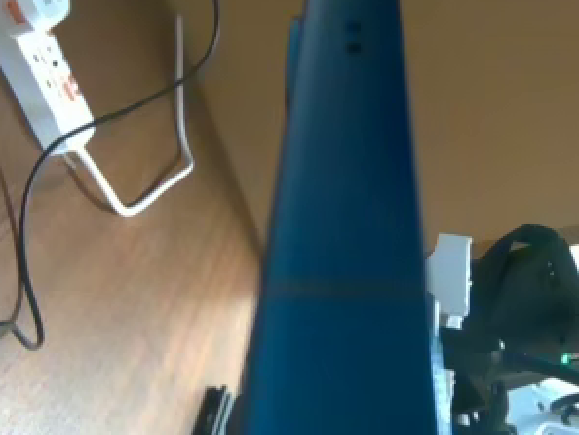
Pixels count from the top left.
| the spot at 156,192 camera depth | 74 cm. |
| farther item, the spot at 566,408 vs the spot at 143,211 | The spot at 143,211. |
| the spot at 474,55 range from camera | 85 cm. |
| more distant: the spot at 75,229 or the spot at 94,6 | The spot at 94,6. |
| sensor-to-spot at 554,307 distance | 26 cm. |
